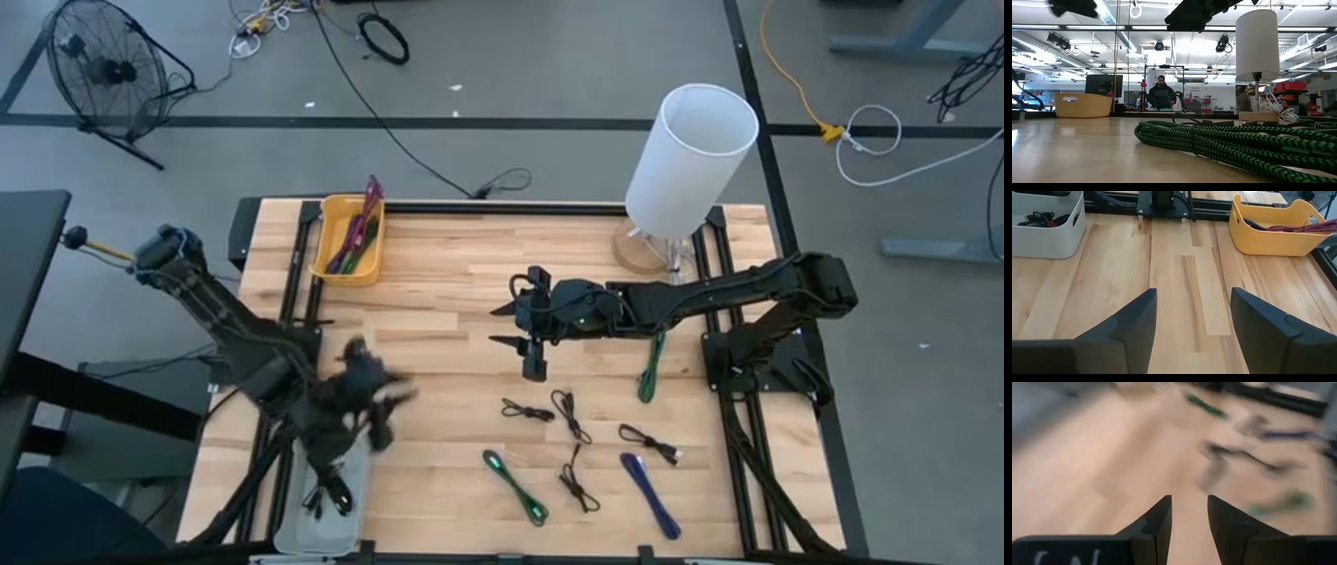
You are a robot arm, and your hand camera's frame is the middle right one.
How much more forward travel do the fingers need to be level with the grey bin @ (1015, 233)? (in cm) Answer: 23.9
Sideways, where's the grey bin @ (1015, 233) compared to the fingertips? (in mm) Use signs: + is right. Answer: -275
